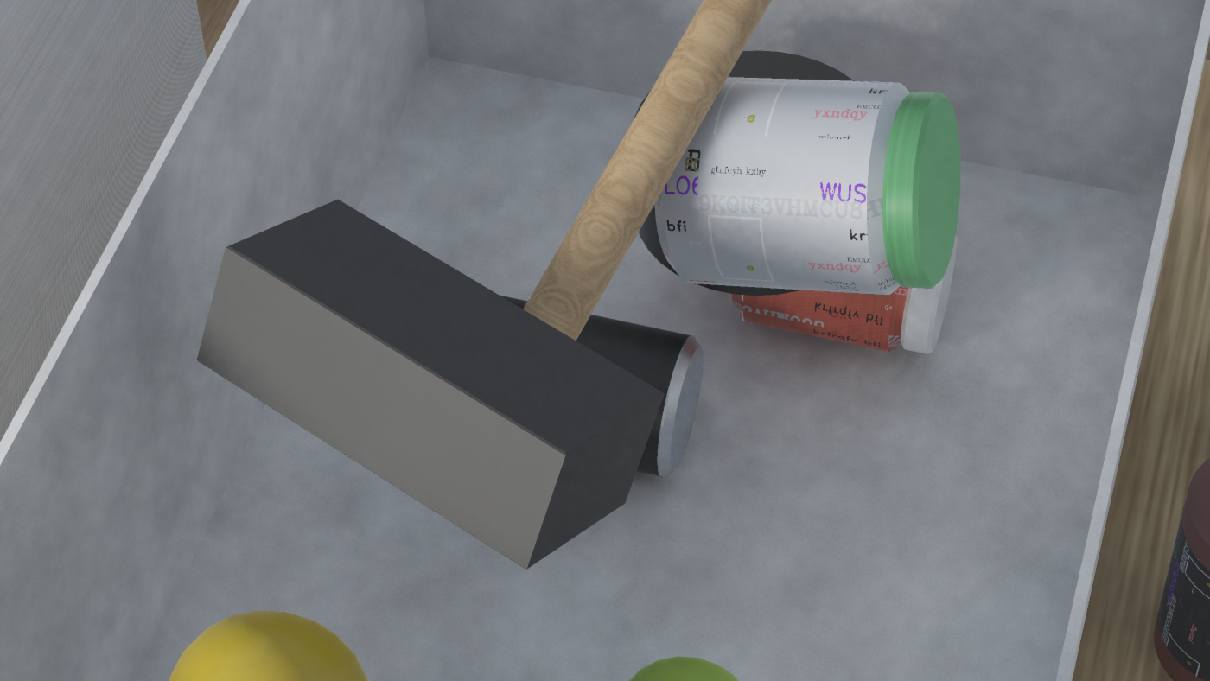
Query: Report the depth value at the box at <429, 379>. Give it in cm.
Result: 104 centimeters
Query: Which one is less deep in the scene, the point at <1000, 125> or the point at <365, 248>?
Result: The point at <365, 248>
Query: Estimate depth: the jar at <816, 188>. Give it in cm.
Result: 113 centimeters
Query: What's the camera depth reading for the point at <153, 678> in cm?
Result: 122 centimeters
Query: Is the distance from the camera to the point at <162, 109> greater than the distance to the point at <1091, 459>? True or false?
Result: True
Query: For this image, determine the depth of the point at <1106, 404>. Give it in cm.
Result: 131 centimeters
